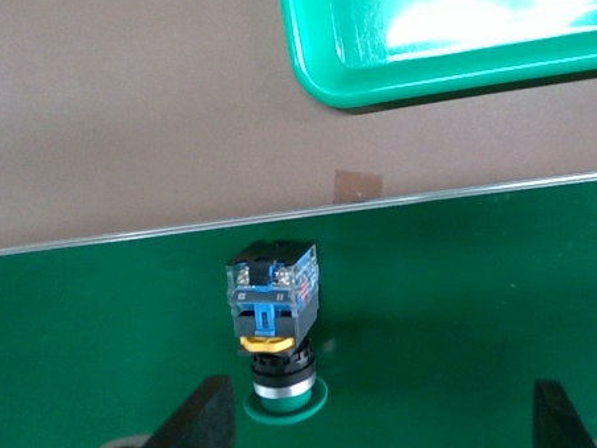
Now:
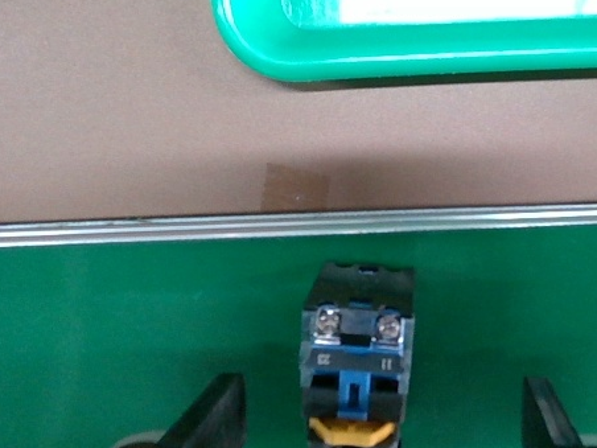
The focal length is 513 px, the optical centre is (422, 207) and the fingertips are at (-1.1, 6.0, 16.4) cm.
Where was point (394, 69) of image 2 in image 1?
[420, 91]
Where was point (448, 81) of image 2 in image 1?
[464, 95]
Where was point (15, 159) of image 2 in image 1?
[156, 183]
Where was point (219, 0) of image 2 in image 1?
[295, 56]
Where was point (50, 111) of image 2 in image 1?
[180, 147]
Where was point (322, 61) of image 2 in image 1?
[369, 90]
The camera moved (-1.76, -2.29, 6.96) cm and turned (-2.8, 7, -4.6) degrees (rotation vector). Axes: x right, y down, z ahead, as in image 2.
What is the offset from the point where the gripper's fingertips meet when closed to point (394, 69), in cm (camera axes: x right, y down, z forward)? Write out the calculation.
Match in image 1: (420, 91)
Lens distortion: small
Corrected for the turn = (420, 91) rotated by (2.8, -7, 4.6) degrees = (367, 61)
Shift in x = 367 - 394 = -27 px
Pixels from centre = 367 - 422 = -55 px
Depth = (focal length * move right - pixels from centre * move ahead) / shift = (513 * (-1.76) - (-55) * 6.96) / (-27) = (-902.88 - (-382.8)) / (-27) = -520.08 / (-27) = 19.3 cm
Right of the camera = (x - centre x) * depth / focal length = (394 - 422) * 19.3 / 513 = -1.1 cm
Down from the camera = (y - centre y) * depth / focal length = (69 - 207) * 19.3 / 513 = -5.2 cm
Offset = (right, down, depth) - fingertips = (-1.1, -5.2, 19.3) - (-1.1, 6.0, 16.4) = (0.0, -11.2, 2.9) cm
If I closed now, would that point be between the fingertips? no
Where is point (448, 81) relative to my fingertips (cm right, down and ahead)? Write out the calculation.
Match in image 1: (464, 95)
Lens distortion: small
Corrected for the turn = (464, 95) rotated by (2.8, -7, 4.6) degrees = (411, 70)
Shift in x = 411 - 448 = -37 px
Pixels from centre = 411 - 422 = -11 px
Depth = (focal length * move right - pixels from centre * move ahead) / shift = (513 * (-1.76) - (-11) * 6.96) / (-37) = (-902.88 - (-76.56)) / (-37) = -826.32 / (-37) = 22.3 cm
Right of the camera = (x - centre x) * depth / focal length = (448 - 422) * 22.3 / 513 = 1.1 cm
Down from the camera = (y - centre y) * depth / focal length = (81 - 207) * 22.3 / 513 = -5.5 cm
Offset = (right, down, depth) - fingertips = (1.1, -5.5, 22.3) - (-1.1, 6.0, 16.4) = (2.2, -11.5, 5.9) cm
If I closed now, would that point be between the fingertips? no
